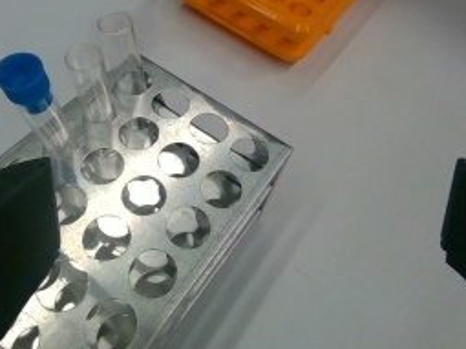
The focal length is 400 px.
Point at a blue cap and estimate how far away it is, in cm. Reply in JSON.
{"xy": [21, 77], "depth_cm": 13.4}
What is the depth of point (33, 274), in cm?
7.7
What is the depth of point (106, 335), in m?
0.14
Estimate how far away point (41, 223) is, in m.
0.08
